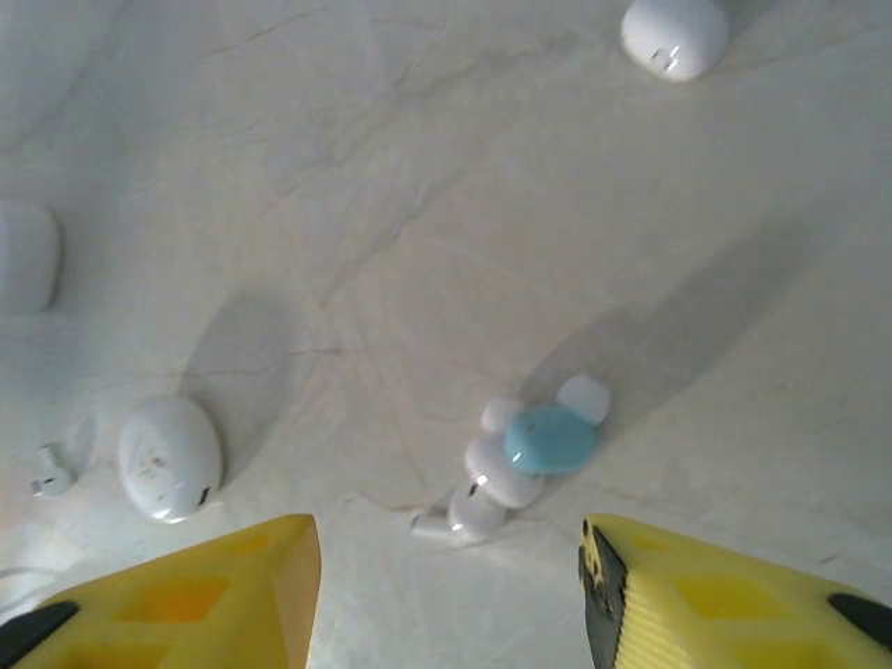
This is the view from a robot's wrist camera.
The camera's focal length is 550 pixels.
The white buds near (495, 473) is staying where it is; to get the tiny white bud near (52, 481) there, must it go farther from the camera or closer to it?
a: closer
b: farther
a: closer
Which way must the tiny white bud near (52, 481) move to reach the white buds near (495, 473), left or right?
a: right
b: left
a: right
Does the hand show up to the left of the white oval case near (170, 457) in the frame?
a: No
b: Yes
a: No
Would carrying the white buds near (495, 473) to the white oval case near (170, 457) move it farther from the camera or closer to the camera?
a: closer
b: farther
b: farther
